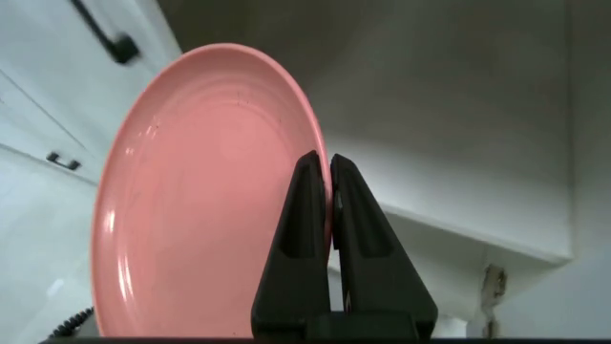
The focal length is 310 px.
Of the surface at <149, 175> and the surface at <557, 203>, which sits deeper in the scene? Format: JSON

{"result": "surface at <557, 203>"}

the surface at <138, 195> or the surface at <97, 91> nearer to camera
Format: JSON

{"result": "surface at <138, 195>"}

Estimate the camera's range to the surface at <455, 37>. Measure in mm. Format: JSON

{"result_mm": 448}

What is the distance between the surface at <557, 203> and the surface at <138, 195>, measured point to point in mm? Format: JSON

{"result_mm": 364}

